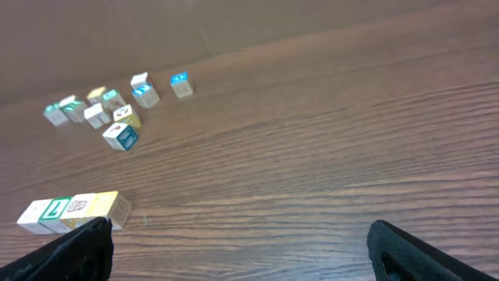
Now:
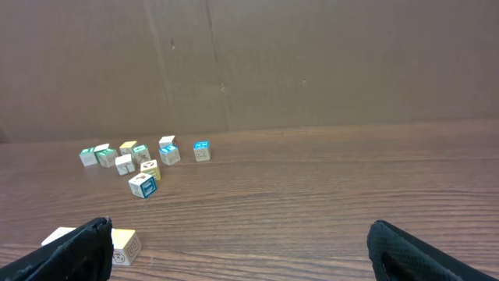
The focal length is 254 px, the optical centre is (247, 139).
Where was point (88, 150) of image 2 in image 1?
[52, 106]
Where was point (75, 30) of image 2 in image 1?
out of view
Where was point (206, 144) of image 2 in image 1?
[184, 76]
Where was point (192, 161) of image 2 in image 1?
[173, 98]
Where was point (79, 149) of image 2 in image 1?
[42, 107]
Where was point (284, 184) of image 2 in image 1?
[283, 108]
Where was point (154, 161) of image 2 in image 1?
[128, 107]
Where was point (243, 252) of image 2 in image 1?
[246, 195]
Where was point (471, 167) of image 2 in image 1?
out of view
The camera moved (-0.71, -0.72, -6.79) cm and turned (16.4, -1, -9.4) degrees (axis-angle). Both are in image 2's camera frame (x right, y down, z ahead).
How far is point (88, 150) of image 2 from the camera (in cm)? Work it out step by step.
In image 1: (52, 106)
Lens distortion: small
Corrected for the turn = (52, 106) rotated by (-16.4, 1, 9.4) degrees = (63, 148)
Disparity in x = 63 - 88 = -25 px
Pixels from centre = 63 - 247 = -184 px
Depth = (focal length * move right - pixels from centre * move ahead) / disparity = (254 * (-0.71) - (-184) * (-6.79)) / (-25) = (-180.34 - 1249.36) / (-25) = -1429.7 / (-25) = 57.2 cm
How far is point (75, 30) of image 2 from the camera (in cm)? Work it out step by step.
In image 1: out of view, so can't triangulate
Depth ~ 61.8 cm
